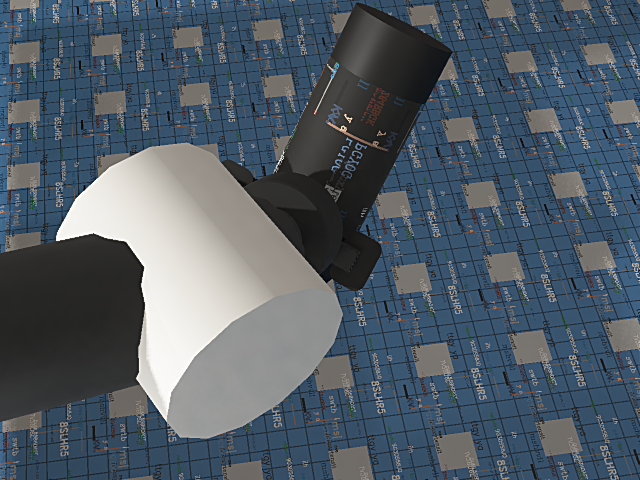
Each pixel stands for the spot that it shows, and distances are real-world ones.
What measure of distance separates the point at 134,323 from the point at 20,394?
63mm

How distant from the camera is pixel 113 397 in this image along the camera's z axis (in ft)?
5.997

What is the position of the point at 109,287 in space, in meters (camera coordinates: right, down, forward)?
(-0.102, 0.023, 0.526)

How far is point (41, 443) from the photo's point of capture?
5.822 ft

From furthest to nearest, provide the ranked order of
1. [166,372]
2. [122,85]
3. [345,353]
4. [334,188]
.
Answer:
[122,85] → [345,353] → [334,188] → [166,372]

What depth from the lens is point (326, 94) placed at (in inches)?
29.68

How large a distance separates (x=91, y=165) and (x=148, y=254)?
5.416 ft

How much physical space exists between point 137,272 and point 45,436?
133.7 cm

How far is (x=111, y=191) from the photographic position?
0.557 meters

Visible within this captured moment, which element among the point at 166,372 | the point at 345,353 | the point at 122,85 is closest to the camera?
the point at 166,372

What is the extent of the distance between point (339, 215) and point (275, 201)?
5.2 centimetres

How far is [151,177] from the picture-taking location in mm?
559

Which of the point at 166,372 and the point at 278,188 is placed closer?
the point at 166,372

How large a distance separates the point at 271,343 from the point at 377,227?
152.0 cm

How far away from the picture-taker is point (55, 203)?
81.83 inches

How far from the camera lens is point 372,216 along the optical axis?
2.073m

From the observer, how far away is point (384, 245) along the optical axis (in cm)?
203.2

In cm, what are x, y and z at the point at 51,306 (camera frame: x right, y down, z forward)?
(-12.7, 3.2, 51.5)

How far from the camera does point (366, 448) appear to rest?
1.779 meters

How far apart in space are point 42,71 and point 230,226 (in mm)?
1864

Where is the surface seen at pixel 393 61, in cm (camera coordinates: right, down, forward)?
(4.9, -12.0, 73.1)

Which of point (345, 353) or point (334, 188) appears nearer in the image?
point (334, 188)

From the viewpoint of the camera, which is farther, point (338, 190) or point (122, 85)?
point (122, 85)
